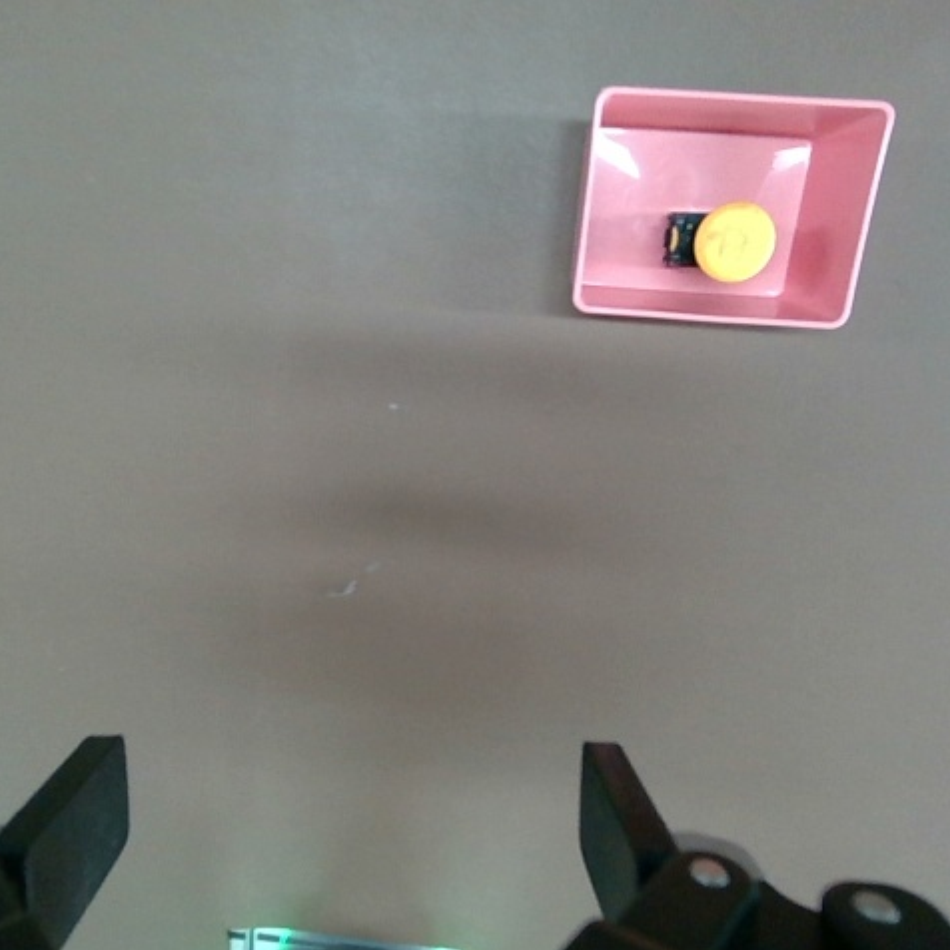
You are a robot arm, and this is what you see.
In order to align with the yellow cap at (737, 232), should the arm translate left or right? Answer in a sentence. The side of the gripper that the yellow cap at (737, 232) is on is the right.
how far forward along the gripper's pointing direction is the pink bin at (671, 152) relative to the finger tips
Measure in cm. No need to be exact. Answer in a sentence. The fingertips would come level with the pink bin at (671, 152) after a forward move of 31 cm.
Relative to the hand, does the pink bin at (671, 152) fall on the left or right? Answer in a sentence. To reach the pink bin at (671, 152), the hand has to go right.
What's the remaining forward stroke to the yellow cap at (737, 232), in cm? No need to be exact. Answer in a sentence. The forward distance from the fingertips along the approach axis to the yellow cap at (737, 232) is 23 cm.
